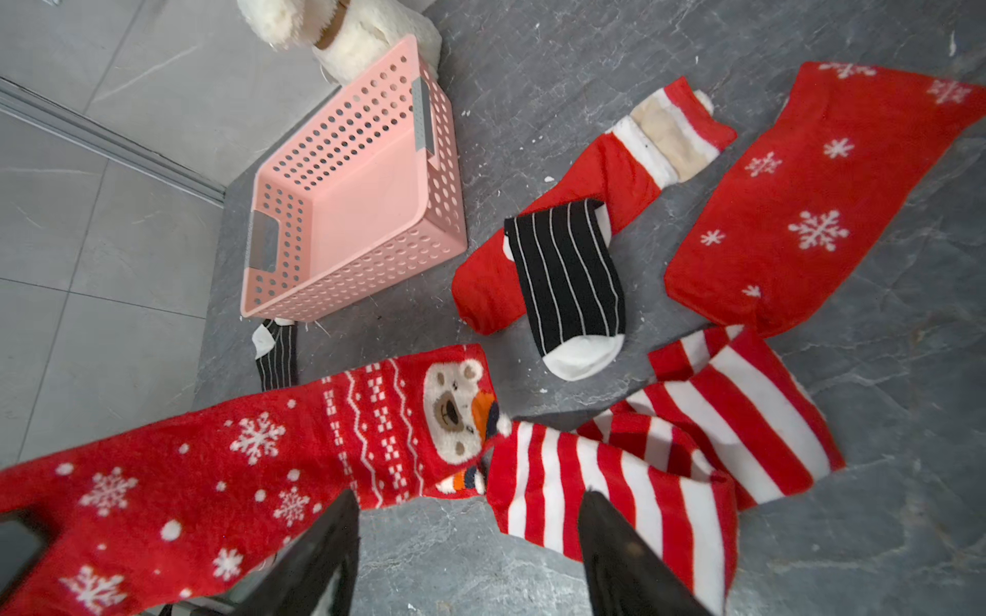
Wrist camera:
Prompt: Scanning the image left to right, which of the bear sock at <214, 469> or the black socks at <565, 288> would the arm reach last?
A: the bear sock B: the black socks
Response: B: the black socks

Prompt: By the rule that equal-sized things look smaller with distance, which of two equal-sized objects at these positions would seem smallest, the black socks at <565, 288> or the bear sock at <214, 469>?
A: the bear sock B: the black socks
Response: B: the black socks

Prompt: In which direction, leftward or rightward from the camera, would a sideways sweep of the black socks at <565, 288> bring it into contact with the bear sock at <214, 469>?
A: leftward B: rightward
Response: A: leftward

